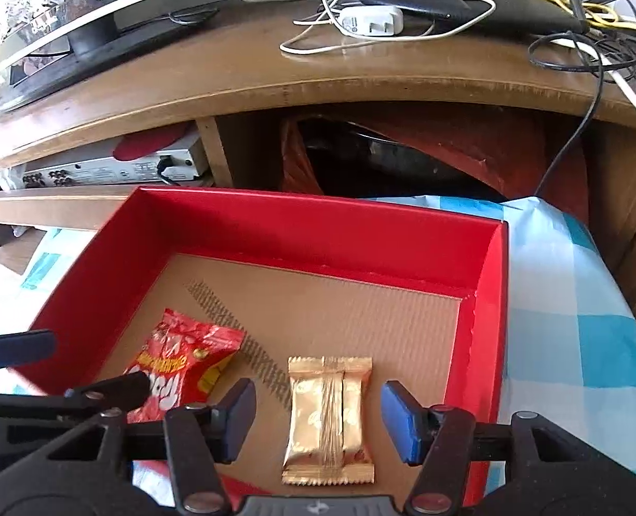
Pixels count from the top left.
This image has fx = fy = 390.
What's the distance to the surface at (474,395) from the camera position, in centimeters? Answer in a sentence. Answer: The camera is separated from the surface at (474,395) by 17.6 cm.
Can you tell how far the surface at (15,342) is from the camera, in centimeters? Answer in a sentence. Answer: The distance from the camera to the surface at (15,342) is 15.9 cm.
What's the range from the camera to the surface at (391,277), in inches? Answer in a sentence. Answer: From the viewpoint of this photo, the surface at (391,277) is 10.7 in away.
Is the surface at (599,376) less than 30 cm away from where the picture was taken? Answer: yes
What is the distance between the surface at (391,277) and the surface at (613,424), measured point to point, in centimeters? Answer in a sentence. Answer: Taking depth into account, the surface at (391,277) and the surface at (613,424) are 18.7 cm apart.
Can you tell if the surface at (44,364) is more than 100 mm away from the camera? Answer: yes
